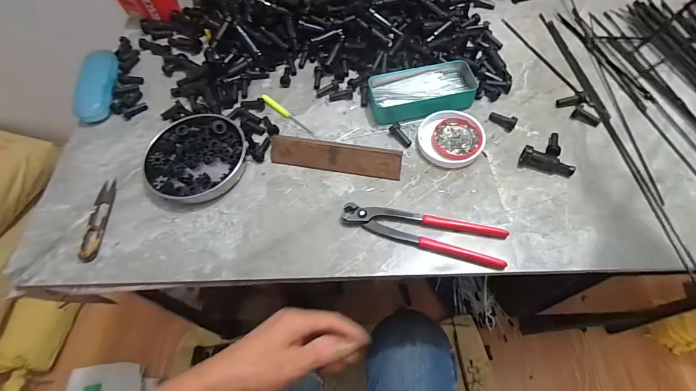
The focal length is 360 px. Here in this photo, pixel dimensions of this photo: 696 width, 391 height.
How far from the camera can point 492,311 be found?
1091mm

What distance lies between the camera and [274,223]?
1.544 feet

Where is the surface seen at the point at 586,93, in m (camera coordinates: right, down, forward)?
(0.359, -0.153, 0.543)

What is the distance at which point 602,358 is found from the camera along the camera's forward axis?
108.4 cm

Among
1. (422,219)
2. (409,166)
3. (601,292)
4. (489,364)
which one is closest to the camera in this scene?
(422,219)

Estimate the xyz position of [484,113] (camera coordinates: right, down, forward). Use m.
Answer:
(0.203, -0.122, 0.537)

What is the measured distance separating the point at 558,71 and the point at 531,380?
0.903m

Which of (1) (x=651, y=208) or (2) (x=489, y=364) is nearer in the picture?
(1) (x=651, y=208)

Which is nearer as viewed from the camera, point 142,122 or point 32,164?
point 142,122

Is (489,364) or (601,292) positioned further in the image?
(489,364)

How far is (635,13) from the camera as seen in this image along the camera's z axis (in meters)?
0.622

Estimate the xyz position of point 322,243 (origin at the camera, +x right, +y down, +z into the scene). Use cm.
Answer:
(-3.2, 5.9, 44.8)

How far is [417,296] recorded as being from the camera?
116.2cm

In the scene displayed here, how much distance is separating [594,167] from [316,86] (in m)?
0.417

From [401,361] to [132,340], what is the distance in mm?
1066

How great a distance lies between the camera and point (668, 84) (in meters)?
0.546

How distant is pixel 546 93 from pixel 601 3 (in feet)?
0.858

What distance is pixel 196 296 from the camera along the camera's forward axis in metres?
1.145

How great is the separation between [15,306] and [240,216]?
1.049 m

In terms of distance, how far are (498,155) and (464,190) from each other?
0.079 meters

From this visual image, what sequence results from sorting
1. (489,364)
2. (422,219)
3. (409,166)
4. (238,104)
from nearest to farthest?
1. (422,219)
2. (409,166)
3. (238,104)
4. (489,364)

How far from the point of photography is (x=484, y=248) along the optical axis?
432 mm

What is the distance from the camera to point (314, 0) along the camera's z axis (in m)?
0.619
